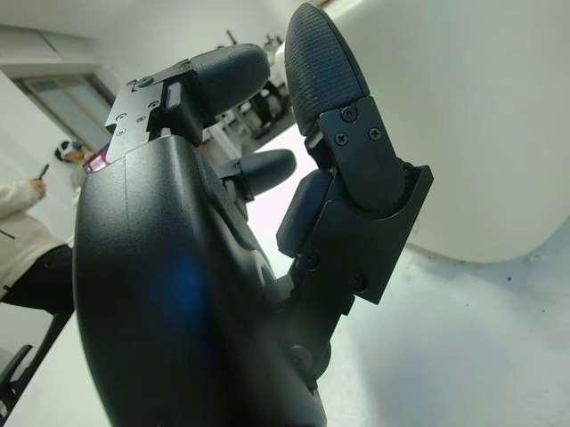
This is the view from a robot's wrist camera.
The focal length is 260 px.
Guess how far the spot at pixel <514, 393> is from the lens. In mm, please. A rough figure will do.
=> 77
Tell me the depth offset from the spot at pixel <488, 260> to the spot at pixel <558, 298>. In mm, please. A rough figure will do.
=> -24
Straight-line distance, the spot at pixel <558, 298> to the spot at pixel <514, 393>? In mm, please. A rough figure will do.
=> 37
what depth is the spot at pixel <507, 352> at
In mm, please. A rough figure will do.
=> 86
